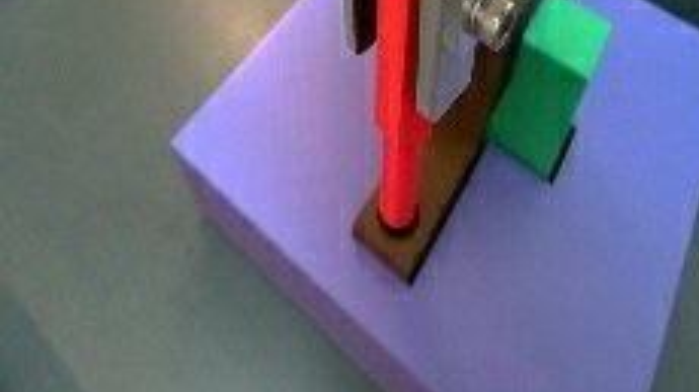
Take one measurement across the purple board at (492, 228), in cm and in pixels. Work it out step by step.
True size ≈ 24.3 cm
Edge pixels: (362, 363), (688, 27)
Size in pixels = sqrt((688 - 362)^2 + (363 - 27)^2) = 468 px
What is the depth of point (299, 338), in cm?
25.3
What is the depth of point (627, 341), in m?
0.201
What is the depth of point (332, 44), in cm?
27.3
